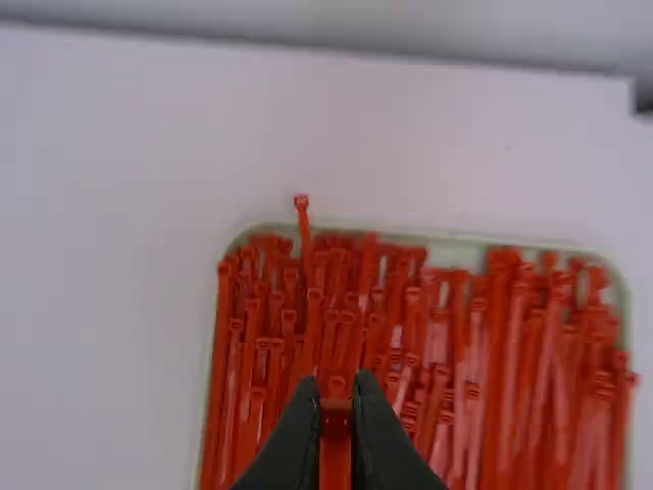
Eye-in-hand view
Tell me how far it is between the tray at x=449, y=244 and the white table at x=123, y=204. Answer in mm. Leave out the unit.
221
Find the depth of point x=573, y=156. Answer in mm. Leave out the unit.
279
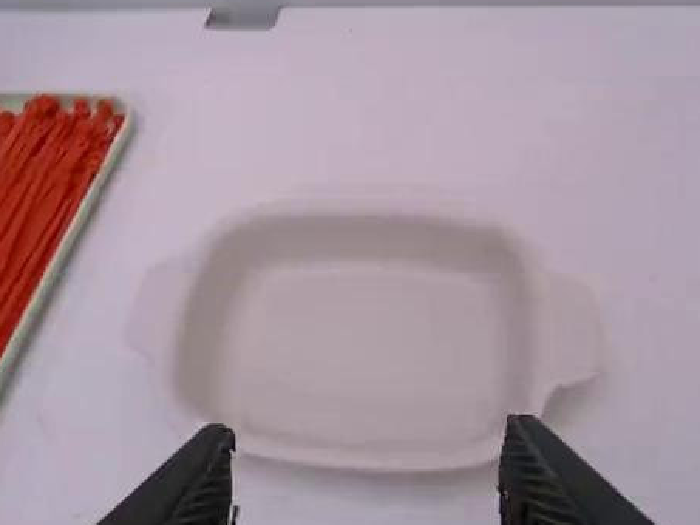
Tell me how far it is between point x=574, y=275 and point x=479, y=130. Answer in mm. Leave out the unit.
129
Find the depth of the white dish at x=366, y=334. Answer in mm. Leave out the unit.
344
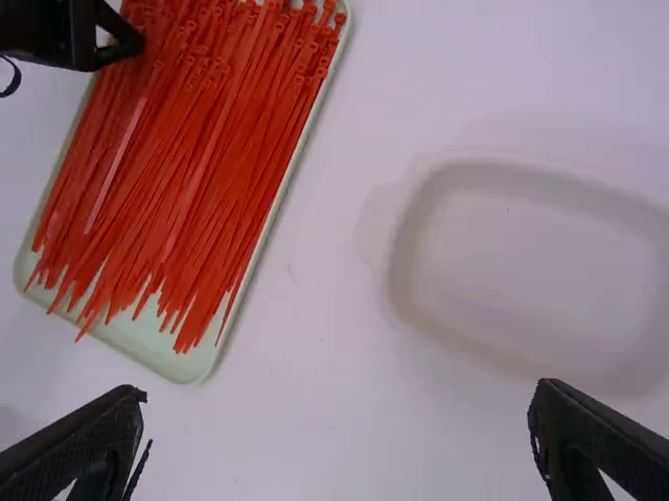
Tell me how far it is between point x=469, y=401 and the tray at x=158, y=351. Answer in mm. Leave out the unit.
270
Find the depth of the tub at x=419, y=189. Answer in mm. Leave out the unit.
289
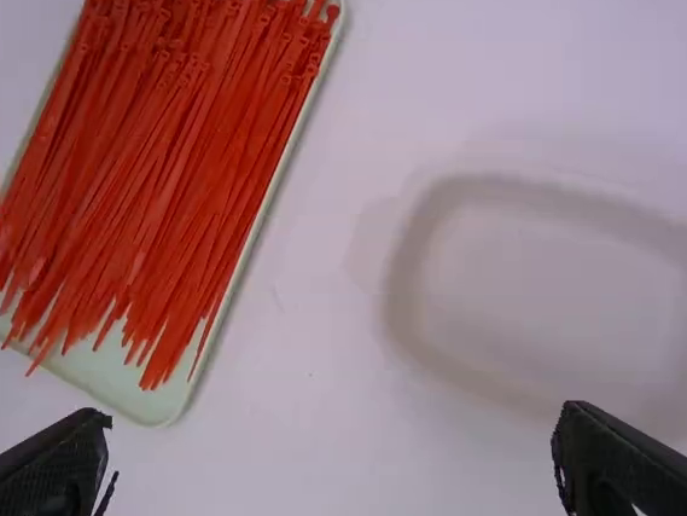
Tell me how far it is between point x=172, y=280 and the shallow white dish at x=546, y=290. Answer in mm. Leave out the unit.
270
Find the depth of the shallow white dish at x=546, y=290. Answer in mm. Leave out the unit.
302
